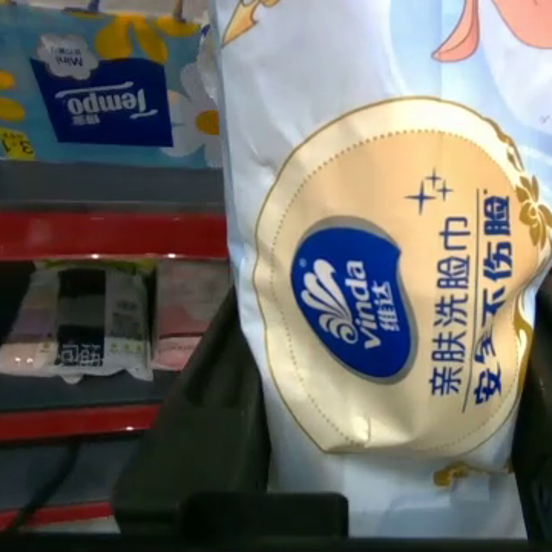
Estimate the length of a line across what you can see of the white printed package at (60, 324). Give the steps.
Actual span: about 18.3 cm
Edge pixels: (13, 324), (146, 324)
Span in the image = 146 - 13 = 133 px
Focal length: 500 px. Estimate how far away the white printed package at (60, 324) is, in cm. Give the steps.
Depth = focal length * actual span / span in the image = 500 * 18.3 / 133 = 68.8 cm
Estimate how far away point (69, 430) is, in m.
0.717
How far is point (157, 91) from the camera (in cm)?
37.1
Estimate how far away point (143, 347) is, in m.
0.735
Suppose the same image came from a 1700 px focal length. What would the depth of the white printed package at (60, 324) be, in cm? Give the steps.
Depth = focal length * actual span / span in the image = 1700 * 18.3 / 133 = 233.9 cm
